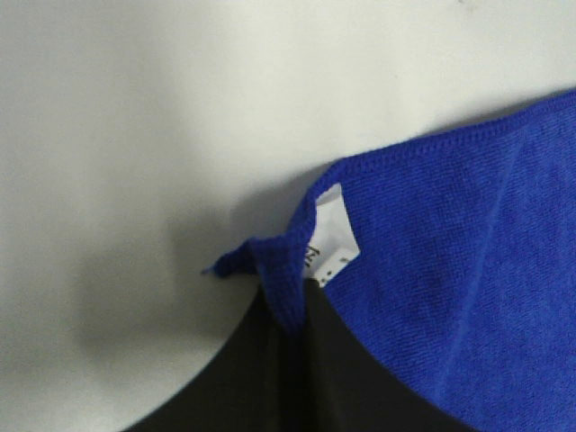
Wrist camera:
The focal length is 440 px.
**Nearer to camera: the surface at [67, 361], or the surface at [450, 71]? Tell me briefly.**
Closer: the surface at [67, 361]

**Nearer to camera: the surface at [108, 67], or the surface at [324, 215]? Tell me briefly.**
Closer: the surface at [108, 67]

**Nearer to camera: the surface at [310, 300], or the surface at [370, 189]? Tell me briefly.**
Closer: the surface at [310, 300]

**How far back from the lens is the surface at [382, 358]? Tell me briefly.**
I'd estimate 13.7 cm.

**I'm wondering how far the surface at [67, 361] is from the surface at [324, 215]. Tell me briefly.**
Roughly 7.2 cm in a straight line.

